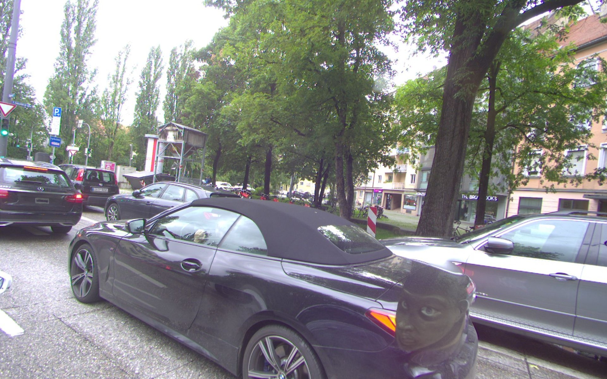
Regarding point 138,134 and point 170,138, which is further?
point 138,134

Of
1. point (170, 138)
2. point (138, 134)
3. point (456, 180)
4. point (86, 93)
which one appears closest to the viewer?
point (456, 180)

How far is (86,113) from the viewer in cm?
5073

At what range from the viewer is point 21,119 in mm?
45733

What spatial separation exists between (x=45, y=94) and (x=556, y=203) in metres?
65.9

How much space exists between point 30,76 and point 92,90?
7839mm

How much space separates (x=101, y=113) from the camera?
51435mm

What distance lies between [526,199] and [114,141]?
6742 centimetres

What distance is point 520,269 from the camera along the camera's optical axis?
11.9ft

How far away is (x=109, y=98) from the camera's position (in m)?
57.8

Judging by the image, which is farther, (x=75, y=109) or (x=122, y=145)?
(x=122, y=145)

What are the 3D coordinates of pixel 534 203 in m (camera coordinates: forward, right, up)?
(28.23, 20.81, -0.50)

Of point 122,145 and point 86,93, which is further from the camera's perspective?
point 122,145

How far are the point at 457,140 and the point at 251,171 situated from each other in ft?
91.4

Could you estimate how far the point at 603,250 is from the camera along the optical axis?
333 cm

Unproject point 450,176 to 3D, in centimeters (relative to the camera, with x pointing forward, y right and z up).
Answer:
(946, 441, 62)

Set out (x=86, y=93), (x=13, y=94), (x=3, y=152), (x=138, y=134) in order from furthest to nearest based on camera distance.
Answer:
(x=138, y=134)
(x=86, y=93)
(x=3, y=152)
(x=13, y=94)

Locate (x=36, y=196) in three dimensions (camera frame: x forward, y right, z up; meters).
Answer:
(5.76, -4.96, 0.02)

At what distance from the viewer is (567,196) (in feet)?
83.9

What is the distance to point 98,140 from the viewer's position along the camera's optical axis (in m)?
56.0

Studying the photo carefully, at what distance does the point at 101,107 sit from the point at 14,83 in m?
14.0

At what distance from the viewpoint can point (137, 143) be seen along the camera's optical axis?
63297 millimetres

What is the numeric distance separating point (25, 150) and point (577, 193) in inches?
2735
